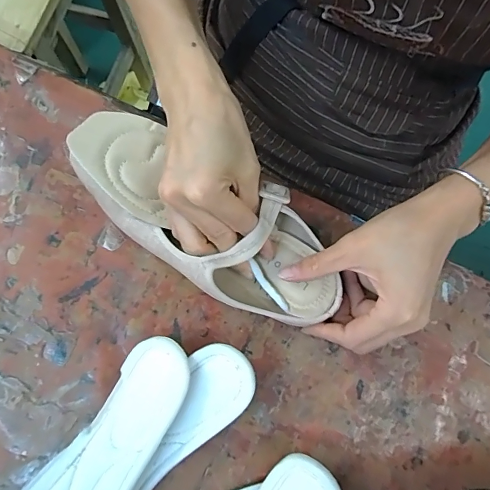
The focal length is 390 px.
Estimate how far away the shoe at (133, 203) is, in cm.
30.3
